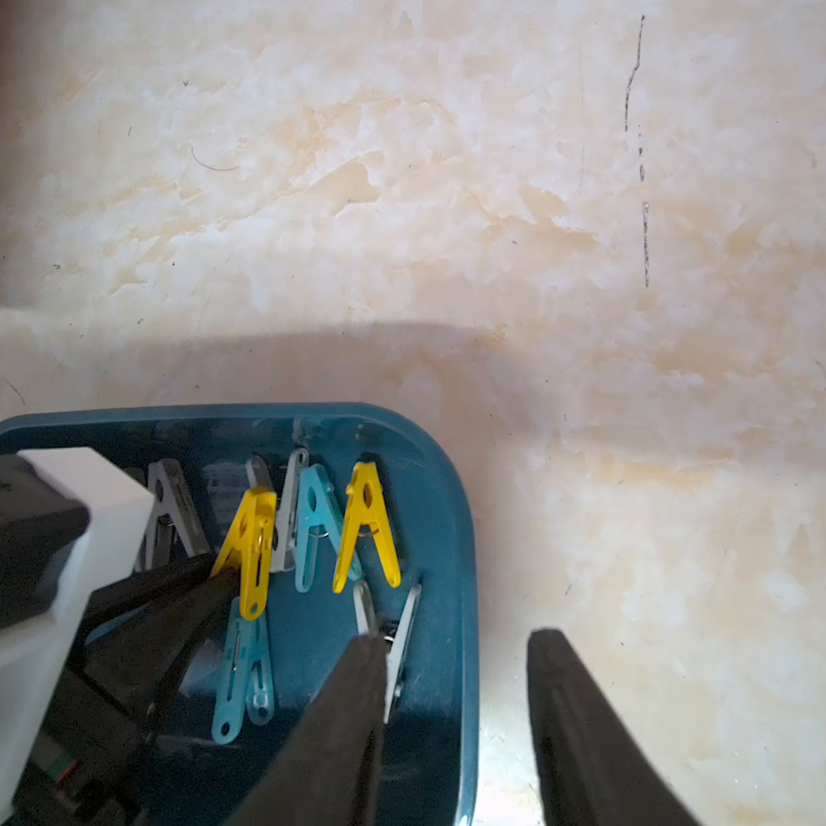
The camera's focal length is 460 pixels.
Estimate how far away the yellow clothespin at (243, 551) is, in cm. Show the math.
Actual size ≈ 2.6 cm
Edge pixels: (221, 549), (271, 555)
Size in the image = √((271 - 221)² + (555 - 549)²) = 50 px
Depth = focal length × actual size / size in the image = 460 × 2.6 / 50 = 23.9 cm
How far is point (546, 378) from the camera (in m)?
0.23
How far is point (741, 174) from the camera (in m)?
0.24
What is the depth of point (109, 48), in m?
0.33
